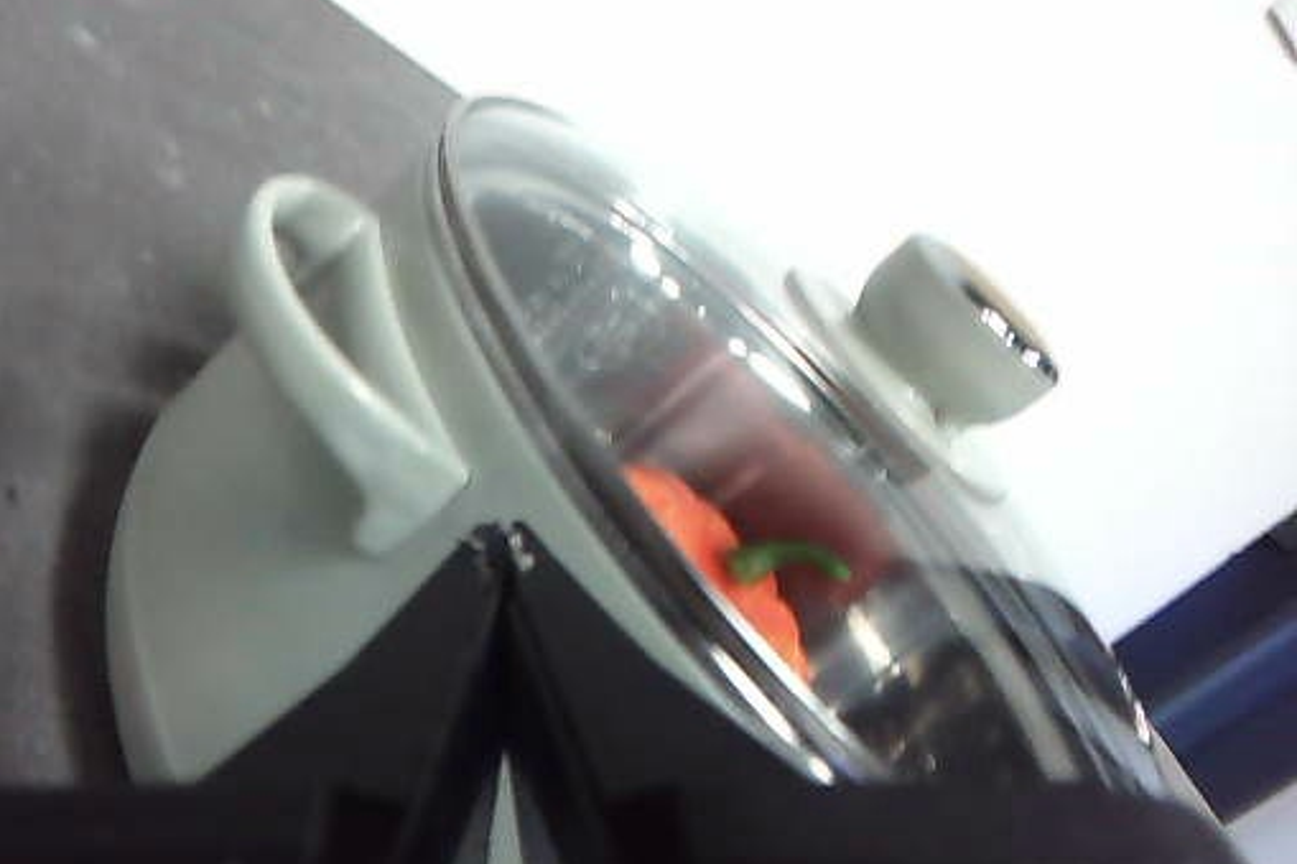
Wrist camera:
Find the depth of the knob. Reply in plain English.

It's 25.8 cm away.

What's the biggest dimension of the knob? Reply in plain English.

It measures roughly 4.6 cm.

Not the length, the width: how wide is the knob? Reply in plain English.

I'd estimate 2.9 cm.

